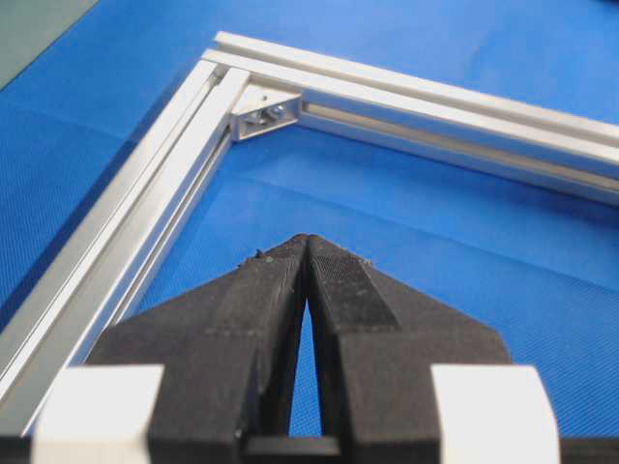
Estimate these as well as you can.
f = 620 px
**Estimate depth: the spot at pixel (x=397, y=321). Give it in cm.**
8.3 centimeters

**quick check: the spot at pixel (x=485, y=345) or the spot at pixel (x=86, y=59) closer to cam?**
the spot at pixel (x=485, y=345)

**Find the depth of the spot at pixel (x=266, y=230). Give it in cm.**
28.9 centimeters

